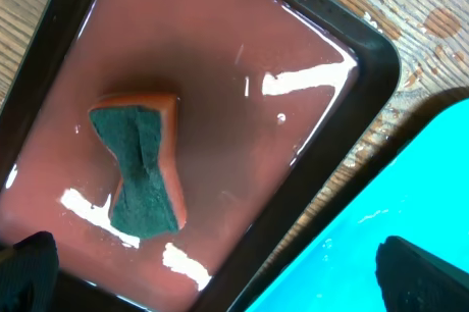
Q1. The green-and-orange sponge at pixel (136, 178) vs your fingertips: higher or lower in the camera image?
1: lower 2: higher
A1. 2

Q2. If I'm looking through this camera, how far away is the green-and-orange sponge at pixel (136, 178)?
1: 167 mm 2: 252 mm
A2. 1

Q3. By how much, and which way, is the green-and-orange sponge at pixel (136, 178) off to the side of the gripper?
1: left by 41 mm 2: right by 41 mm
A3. 1

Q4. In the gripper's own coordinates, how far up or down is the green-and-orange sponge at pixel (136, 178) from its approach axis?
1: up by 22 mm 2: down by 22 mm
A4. 2

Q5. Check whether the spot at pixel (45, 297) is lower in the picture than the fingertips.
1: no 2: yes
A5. 2

